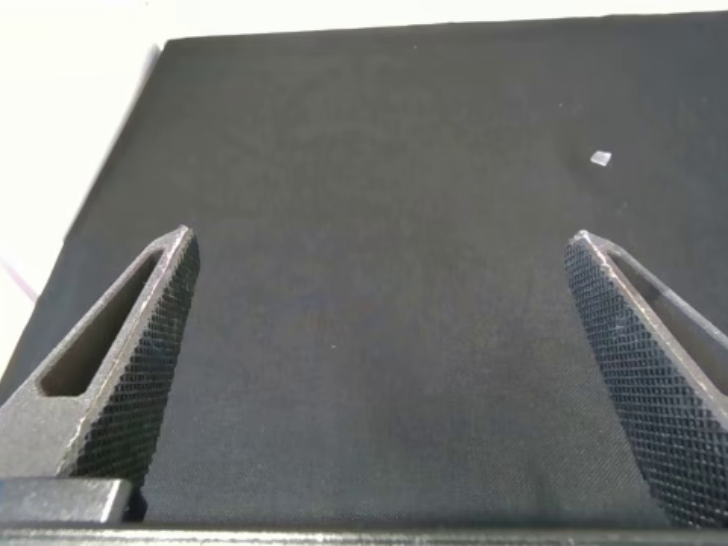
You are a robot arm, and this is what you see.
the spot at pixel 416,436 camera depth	30.8 cm.
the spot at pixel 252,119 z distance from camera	53.1 cm.
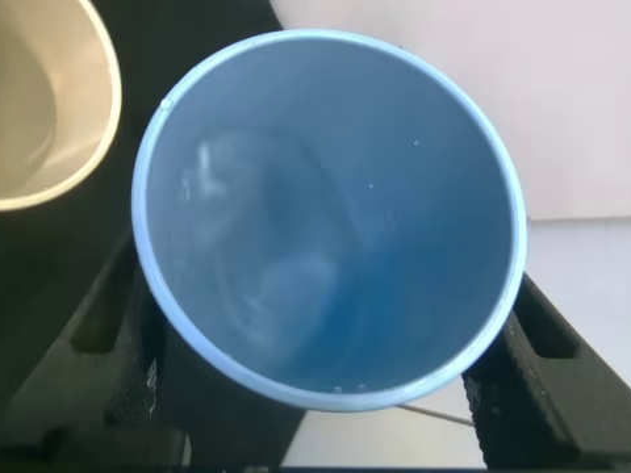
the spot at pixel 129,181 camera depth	24.1 cm.
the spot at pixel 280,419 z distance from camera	34.2 cm.
